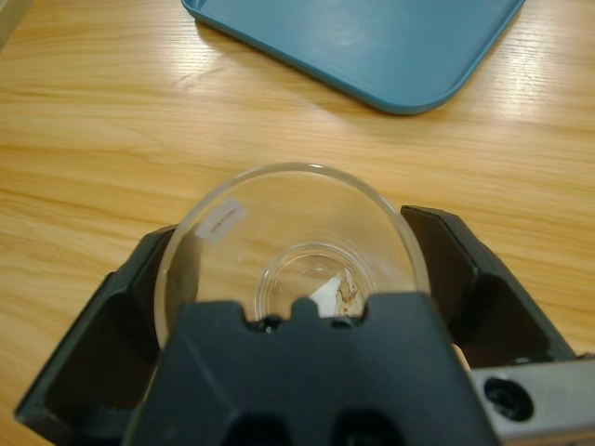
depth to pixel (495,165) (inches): 6.1
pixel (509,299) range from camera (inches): 2.8
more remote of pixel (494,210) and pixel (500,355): pixel (494,210)
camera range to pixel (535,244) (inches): 5.6
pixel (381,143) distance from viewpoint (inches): 6.7
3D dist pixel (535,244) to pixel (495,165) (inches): 1.9
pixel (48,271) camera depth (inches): 7.4
